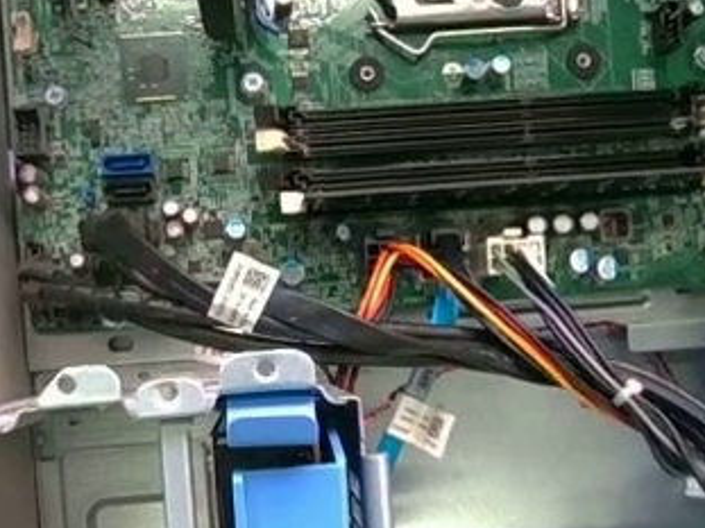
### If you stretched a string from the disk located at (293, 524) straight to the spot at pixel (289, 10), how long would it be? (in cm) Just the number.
20.1

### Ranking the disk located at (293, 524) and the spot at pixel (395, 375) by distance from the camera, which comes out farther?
spot at pixel (395, 375)

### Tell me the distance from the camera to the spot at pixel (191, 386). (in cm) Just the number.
16.1

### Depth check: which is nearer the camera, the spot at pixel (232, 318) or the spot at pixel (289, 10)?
spot at pixel (232, 318)

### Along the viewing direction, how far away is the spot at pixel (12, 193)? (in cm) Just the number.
29.5

